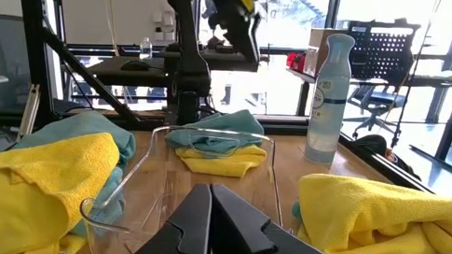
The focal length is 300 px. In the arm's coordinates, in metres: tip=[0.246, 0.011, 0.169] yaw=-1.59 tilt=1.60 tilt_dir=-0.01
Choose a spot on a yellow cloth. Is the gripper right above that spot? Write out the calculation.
Yellow cloth: at (232, 165)
Where the gripper would land: below the image
Offset right in the image ≈ 0.083 m
Offset up in the image ≈ 0.399 m
Image right, in the arm's axes = (cos(yaw), sin(yaw)) = (cos(-1.59), sin(-1.59)) = (-0.019, -1.000)
Image up, in the arm's axes = (-sin(yaw), cos(yaw)) = (1.000, -0.019)
Move = offset right × image right + offset up × image up = 0.083 × (-0.019, -1.000) + 0.399 × (1.000, -0.019) = (0.397, -0.091) m
Goal = tip + move = (0.246, 0.011) + (0.397, -0.091) = (0.643, -0.080) m
Length of the move = √(0.397² + (-0.091)²) = 0.407 m
Lined up (within 0.02 m)? 0.407 ≥ 0.02, so no
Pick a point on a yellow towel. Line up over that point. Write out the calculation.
Yellow towel: at (11, 204)
Where the gripper would land: below the image
Offset right in the image ≈ -0.196 m
Offset up in the image ≈ 0.196 m
Image right, in the arm's axes = (cos(yaw), sin(yaw)) = (cos(-1.59), sin(-1.59)) = (-0.019, -1.000)
Image up, in the arm's axes = (-sin(yaw), cos(yaw)) = (1.000, -0.019)
Move = offset right × image right + offset up × image up = -0.196 × (-0.019, -1.000) + 0.196 × (1.000, -0.019) = (0.200, 0.192) m
Goal = tip + move = (0.246, 0.011) + (0.200, 0.192) = (0.446, 0.203) m
Length of the move = √(0.200² + 0.192²) = 0.277 m
Lined up already (within 0.02 m)? 0.277 ≥ 0.02, so no
